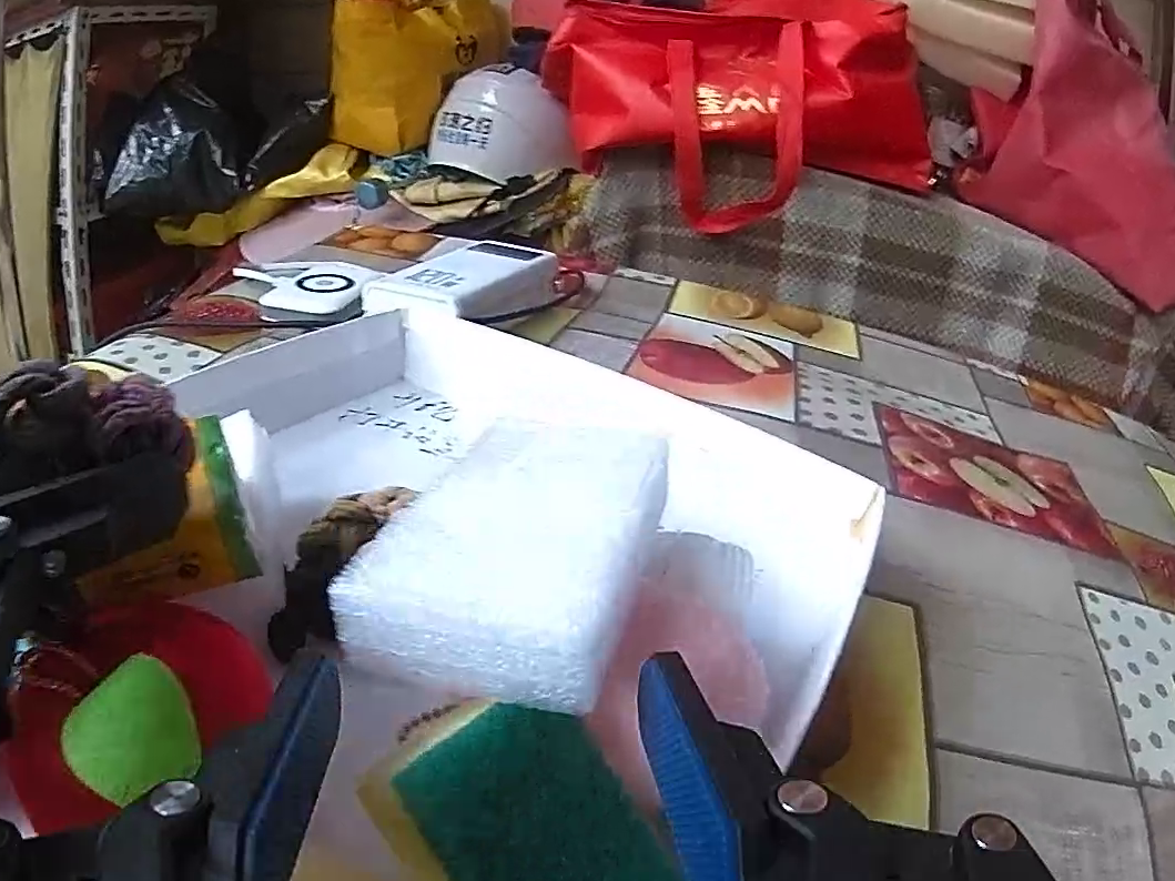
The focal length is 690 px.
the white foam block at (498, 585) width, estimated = 4.9 cm.
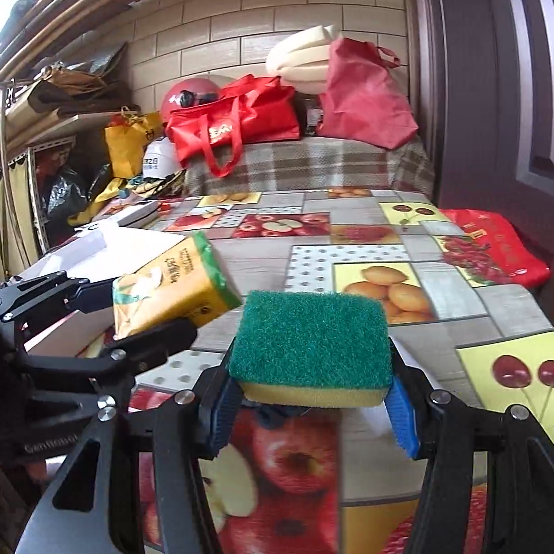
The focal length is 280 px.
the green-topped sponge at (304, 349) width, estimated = 5.8 cm.
